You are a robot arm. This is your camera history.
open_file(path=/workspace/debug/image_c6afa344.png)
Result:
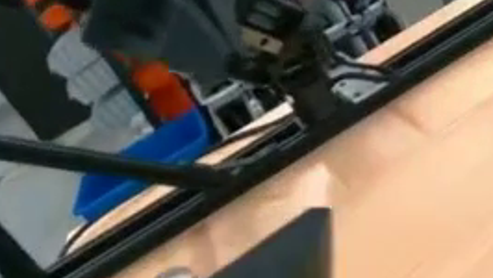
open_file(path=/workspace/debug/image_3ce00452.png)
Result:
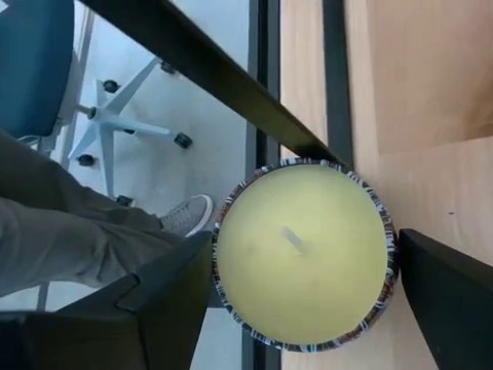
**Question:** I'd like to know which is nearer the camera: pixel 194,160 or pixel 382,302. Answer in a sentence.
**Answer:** In this photo, of pixel 194,160 and pixel 382,302, the one closer to the camera is pixel 382,302.

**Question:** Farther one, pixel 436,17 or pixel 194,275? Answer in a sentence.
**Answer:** Of the two, pixel 436,17 and pixel 194,275, the farther is pixel 436,17.

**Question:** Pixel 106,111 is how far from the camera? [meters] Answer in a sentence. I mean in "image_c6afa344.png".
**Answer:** The estimated depth of pixel 106,111 from the camera is 2.74 m.

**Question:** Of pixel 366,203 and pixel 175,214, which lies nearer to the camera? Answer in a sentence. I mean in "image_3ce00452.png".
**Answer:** Of pixel 366,203 and pixel 175,214, the one in front from the camera's view is pixel 366,203.

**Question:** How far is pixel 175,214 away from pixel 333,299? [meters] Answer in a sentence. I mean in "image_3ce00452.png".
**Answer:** The vector from pixel 175,214 to pixel 333,299 has a length of 1.14 m.

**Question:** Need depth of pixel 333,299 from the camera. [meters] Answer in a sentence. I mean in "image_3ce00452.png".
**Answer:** The estimated depth of pixel 333,299 from the camera is 0.09 m.

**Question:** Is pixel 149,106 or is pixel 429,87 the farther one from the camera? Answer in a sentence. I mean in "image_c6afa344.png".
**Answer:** Of pixel 149,106 and pixel 429,87, the one sitting further away is pixel 149,106.

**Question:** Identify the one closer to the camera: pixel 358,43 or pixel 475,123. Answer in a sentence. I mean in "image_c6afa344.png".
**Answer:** Pixel 358,43 and pixel 475,123 differ in depth, and the closer of them is pixel 475,123.

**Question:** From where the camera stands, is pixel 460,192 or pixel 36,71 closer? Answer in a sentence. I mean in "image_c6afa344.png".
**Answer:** Weighing pixel 460,192 against pixel 36,71 for camera distance, the nearer is pixel 460,192.

